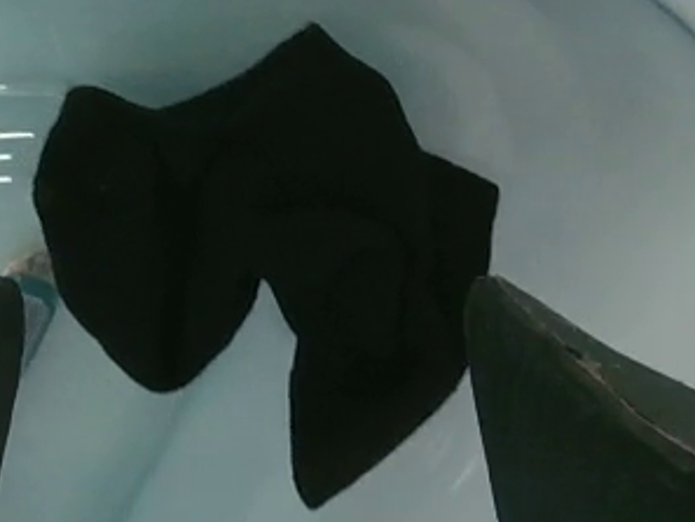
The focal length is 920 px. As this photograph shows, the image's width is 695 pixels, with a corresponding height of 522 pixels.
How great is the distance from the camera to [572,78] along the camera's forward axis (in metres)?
0.225

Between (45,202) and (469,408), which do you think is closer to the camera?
(45,202)

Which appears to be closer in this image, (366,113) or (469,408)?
(366,113)

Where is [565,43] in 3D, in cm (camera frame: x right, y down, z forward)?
(5.1, -5.2, 21.9)

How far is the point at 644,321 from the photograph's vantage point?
270mm

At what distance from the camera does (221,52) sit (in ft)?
0.651

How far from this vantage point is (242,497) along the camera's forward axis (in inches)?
10.41

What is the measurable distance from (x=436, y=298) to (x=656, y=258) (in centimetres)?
7.7

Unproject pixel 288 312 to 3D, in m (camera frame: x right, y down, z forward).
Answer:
(-0.014, 0.011, 0.210)

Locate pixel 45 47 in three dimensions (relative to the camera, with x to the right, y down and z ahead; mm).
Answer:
(-64, -45, 188)

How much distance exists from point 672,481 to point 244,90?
0.141 metres

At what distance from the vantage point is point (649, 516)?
8.6 centimetres

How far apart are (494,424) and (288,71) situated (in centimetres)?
9.7

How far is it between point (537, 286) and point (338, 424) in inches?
2.73

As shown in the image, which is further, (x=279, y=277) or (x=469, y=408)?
(x=469, y=408)

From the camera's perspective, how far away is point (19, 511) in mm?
247

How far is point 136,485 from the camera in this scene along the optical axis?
25.3cm

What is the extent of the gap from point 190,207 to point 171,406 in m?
0.069

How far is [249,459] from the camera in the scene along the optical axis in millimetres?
258

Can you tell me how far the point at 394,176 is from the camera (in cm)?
20.6

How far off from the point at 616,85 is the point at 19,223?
147 mm
